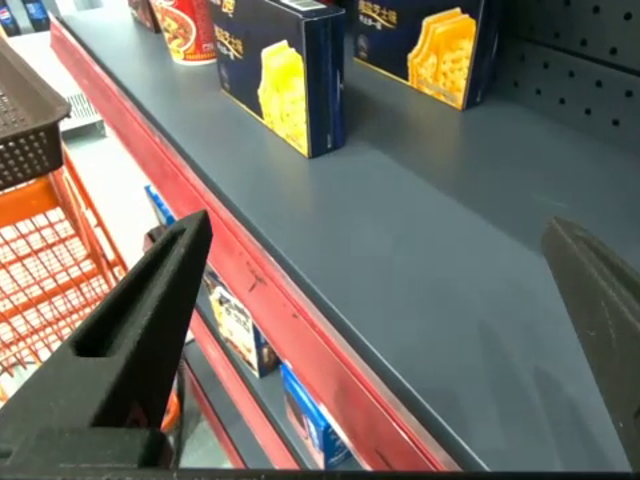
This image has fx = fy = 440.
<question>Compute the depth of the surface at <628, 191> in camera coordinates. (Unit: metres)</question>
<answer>0.318</answer>
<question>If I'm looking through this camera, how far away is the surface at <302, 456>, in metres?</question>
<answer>0.566</answer>
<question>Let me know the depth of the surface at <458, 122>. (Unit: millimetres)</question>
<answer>401</answer>
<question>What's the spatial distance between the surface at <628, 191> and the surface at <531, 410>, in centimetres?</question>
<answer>21.0</answer>
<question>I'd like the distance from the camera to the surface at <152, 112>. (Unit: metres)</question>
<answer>0.427</answer>
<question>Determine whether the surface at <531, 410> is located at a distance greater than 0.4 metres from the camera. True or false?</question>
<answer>false</answer>
